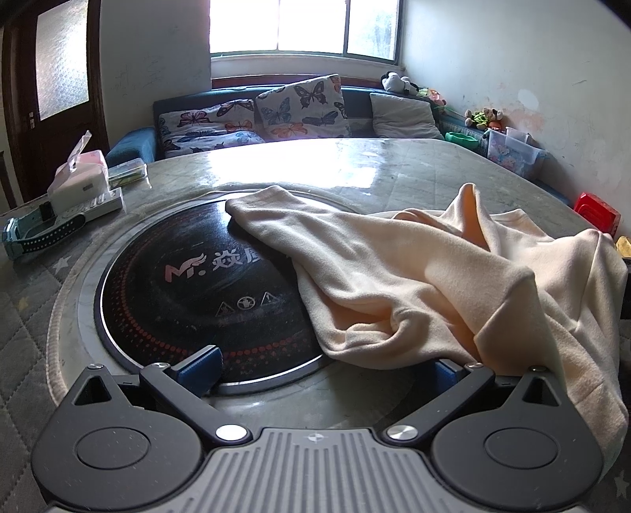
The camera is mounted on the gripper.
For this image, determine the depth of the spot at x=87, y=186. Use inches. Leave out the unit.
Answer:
11.1
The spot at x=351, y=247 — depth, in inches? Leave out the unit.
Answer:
9.1
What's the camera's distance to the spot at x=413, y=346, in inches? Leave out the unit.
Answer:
5.2
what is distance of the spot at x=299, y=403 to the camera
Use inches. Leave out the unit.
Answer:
5.5
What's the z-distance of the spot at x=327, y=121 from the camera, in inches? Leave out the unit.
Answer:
71.7
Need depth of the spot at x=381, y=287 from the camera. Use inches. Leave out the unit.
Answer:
7.2
